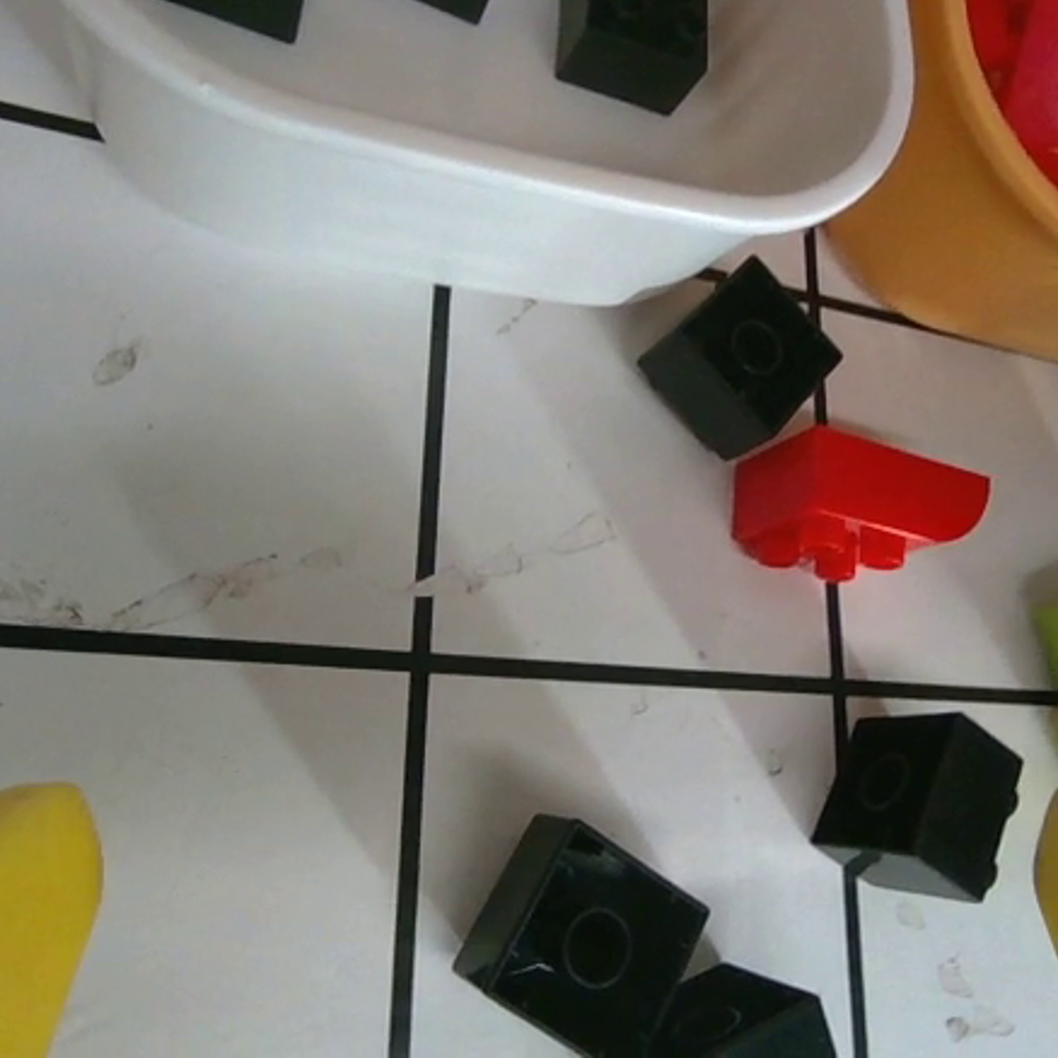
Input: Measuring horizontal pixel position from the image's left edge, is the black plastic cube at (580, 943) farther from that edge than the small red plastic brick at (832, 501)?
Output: No.
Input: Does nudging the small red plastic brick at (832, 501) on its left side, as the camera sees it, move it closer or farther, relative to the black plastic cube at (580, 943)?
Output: Farther.
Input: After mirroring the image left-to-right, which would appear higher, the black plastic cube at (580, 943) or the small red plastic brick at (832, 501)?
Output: The small red plastic brick.
